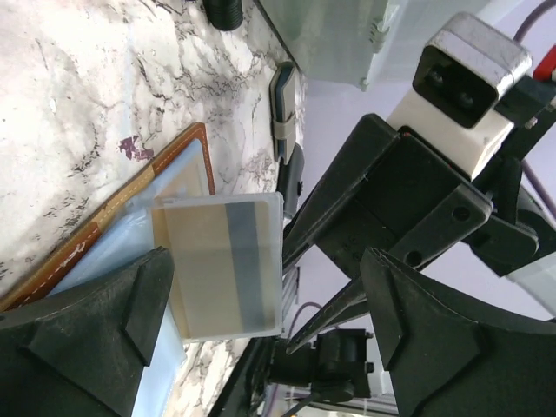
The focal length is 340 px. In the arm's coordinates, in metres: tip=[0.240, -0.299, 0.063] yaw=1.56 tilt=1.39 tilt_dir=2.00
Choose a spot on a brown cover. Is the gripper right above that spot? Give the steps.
Brown cover: pixel (33, 288)
Where the gripper would land: (199, 248)
Gap right in the picture ≈ -0.057 m
Gap up in the picture ≈ 0.016 m, after correcting for the viewing angle (in raw pixels, the point is below the landing spot)
Picture right, in the arm's axes = (cos(yaw), sin(yaw)) = (cos(1.56), sin(1.56)) = (0.011, 1.000)
Picture up, in the arm's axes = (-sin(yaw), cos(yaw)) = (-1.000, 0.011)
Move = gap right × picture right + gap up × picture up = -0.057 × (0.011, 1.000) + 0.016 × (-1.000, 0.011) = (-0.017, -0.057) m
Goal = tip + move = (0.240, -0.299) + (-0.017, -0.057) = (0.223, -0.356) m
Distance to move = √((-0.017)² + (-0.057)²) = 0.059 m
Lined up (within 0.02 m)? 0.059 ≥ 0.02, so no
